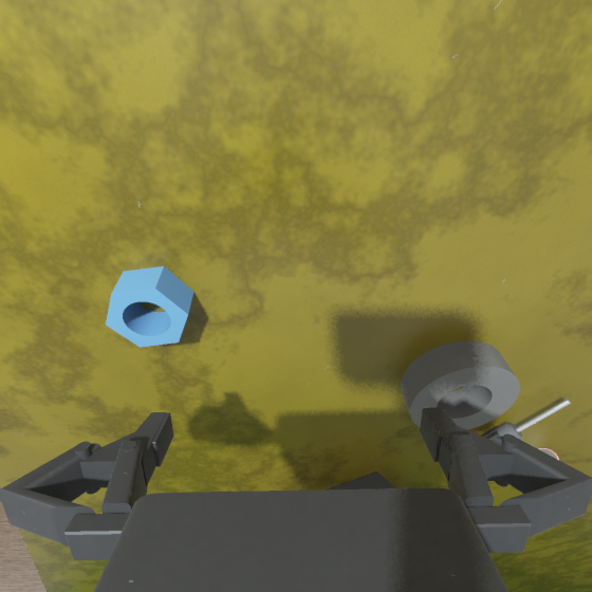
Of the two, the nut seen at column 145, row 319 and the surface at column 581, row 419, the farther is the surface at column 581, row 419.
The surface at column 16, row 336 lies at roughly 7 inches from the camera.
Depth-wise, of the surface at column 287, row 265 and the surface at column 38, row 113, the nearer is the surface at column 38, row 113.
